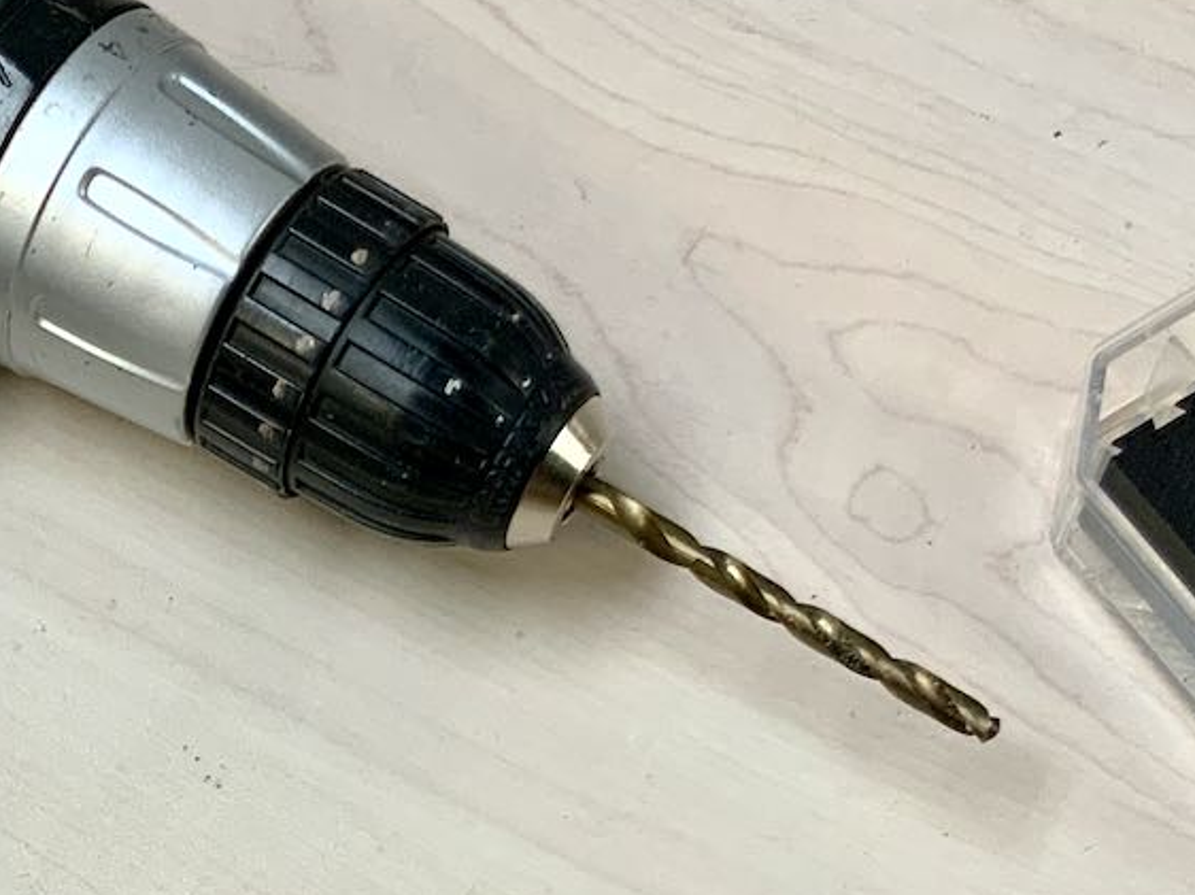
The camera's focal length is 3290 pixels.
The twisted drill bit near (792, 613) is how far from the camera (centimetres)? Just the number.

51

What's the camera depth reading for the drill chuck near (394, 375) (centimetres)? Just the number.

50

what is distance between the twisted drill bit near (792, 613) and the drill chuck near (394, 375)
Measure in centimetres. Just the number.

7

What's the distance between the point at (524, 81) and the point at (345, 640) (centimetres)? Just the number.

11

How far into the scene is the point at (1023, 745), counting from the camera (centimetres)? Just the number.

52

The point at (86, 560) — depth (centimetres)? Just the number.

55

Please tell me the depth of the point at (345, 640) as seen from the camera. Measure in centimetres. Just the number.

54

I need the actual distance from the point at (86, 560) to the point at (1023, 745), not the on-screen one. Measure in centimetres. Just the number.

15

